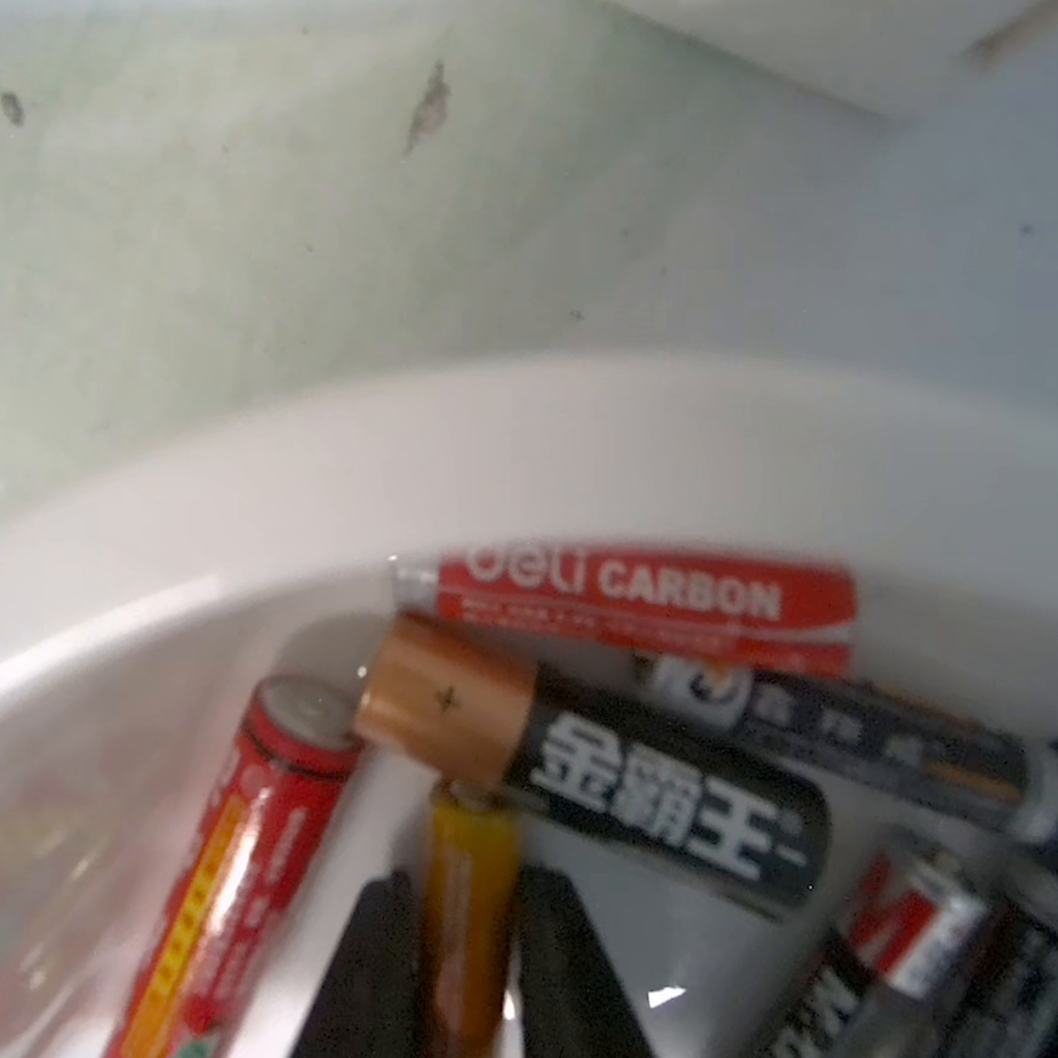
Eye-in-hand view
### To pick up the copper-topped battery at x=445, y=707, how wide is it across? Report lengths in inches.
0.6 inches.

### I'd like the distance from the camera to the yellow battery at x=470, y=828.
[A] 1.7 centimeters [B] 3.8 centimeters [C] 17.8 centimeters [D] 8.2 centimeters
[D]

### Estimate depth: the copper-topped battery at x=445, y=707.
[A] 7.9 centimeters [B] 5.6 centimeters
[A]

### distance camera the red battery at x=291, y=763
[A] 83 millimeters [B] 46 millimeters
[A]

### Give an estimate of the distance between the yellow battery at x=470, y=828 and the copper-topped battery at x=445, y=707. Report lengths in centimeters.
1.2 centimeters.

